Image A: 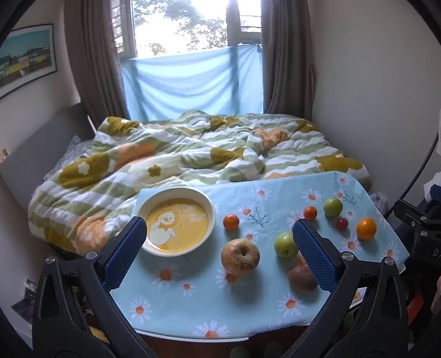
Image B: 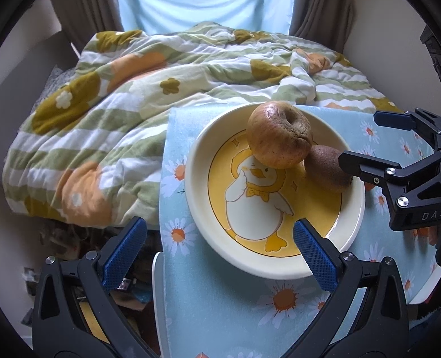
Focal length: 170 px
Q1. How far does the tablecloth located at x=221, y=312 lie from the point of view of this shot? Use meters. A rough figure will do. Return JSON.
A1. {"estimate_m": 0.14}

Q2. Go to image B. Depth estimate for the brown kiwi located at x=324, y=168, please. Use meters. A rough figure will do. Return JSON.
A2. {"estimate_m": 0.16}

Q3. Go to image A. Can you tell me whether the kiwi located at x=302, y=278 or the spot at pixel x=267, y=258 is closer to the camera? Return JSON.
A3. {"estimate": "kiwi located at x=302, y=278"}

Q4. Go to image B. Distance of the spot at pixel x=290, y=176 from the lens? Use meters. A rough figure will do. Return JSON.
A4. {"estimate_m": 0.19}

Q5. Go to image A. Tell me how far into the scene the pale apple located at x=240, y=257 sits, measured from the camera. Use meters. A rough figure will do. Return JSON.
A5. {"estimate_m": 0.28}

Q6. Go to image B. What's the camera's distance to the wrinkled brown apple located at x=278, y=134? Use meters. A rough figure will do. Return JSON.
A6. {"estimate_m": 0.14}

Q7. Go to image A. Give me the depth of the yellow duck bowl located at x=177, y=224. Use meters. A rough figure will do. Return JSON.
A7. {"estimate_m": 0.40}

